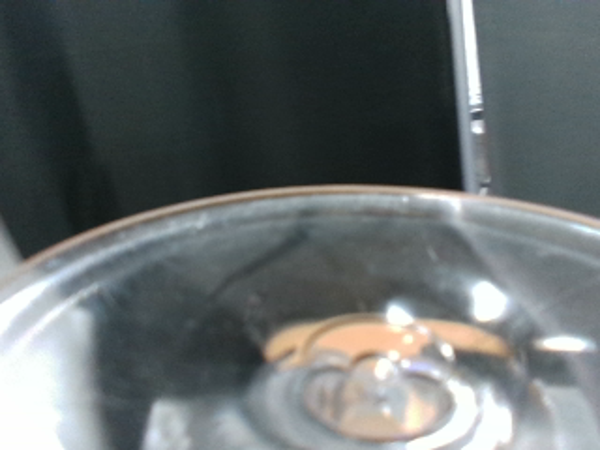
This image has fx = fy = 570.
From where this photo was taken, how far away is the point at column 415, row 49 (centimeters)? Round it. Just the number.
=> 66
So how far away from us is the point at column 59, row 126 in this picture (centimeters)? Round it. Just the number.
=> 61
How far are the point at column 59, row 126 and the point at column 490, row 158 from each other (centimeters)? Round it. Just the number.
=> 49
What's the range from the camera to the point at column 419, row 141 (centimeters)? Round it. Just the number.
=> 69
